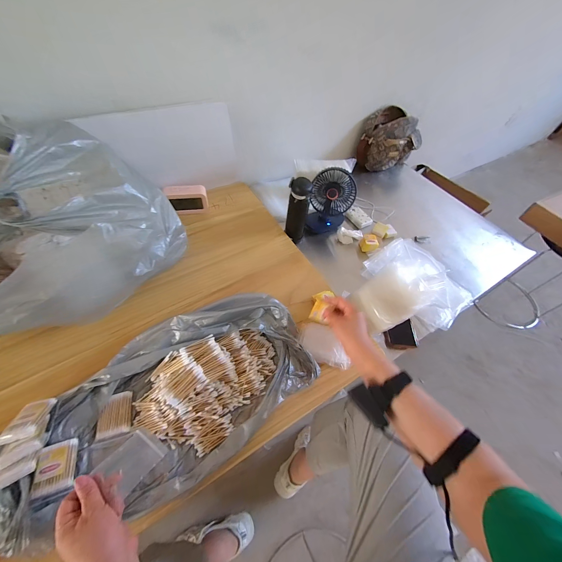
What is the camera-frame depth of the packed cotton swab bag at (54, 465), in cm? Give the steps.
Edges: (77, 438), (31, 499)
Actual span across the line of sight: about 12.9 cm
Span in pixels = sqrt((77 - 31)^2 + (499 - 438)^2) = 76 px
Focal length: about 250 px
Distance = focal length * actual span / span in pixels = 250 * 12.9 / 76 = 42.4 cm
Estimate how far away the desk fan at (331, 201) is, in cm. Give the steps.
Edges: (336, 167), (326, 233)
Actual span across the line of sight: about 23.0 cm
Span in pixels = sqrt((336 - 326)^2 + (233 - 167)^2) = 67 px
Distance = focal length * actual span / span in pixels = 250 * 23.0 / 67 = 85.8 cm
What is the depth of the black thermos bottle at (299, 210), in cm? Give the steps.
Edges: (302, 176), (293, 242)
Actual span across the line of sight: about 20.4 cm
Span in pixels = sqrt((302 - 293)^2 + (242 - 176)^2) = 67 px
Distance = focal length * actual span / span in pixels = 250 * 20.4 / 67 = 76.1 cm
